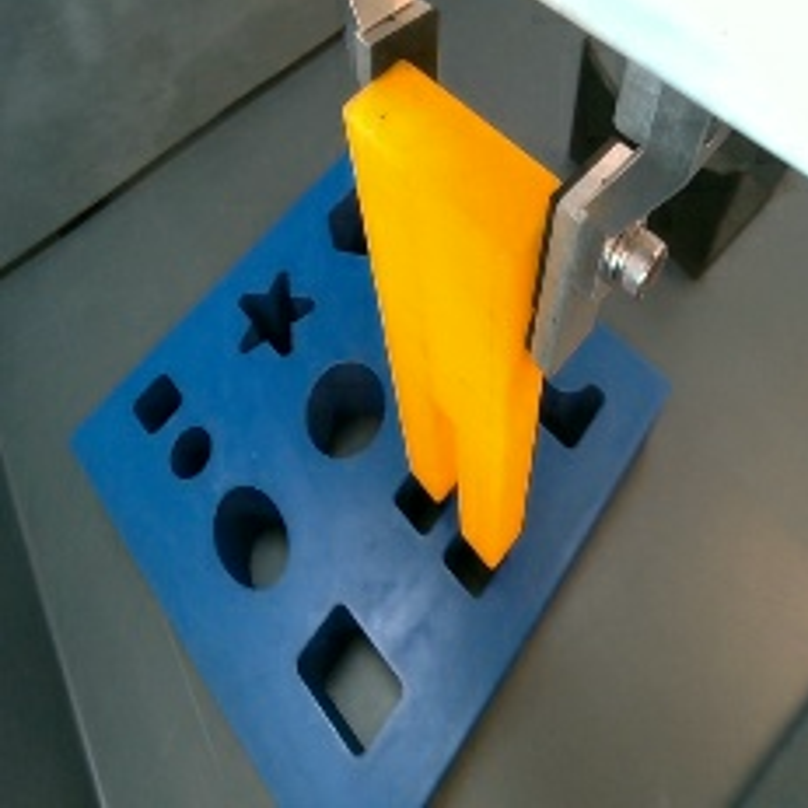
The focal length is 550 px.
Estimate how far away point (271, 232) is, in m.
0.338
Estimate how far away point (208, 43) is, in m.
0.439
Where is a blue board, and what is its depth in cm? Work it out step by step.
Location: (264, 431)
Edge pixels: (137, 367), (532, 626)
Size in pixels = sqrt((532 - 137)**2 + (626 - 367)**2) = 472 px
Real size ~ 23.6 cm
Depth = focal length * real size / size in pixels = 550 * 23.6 / 472 = 27.5 cm
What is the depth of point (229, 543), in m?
0.284
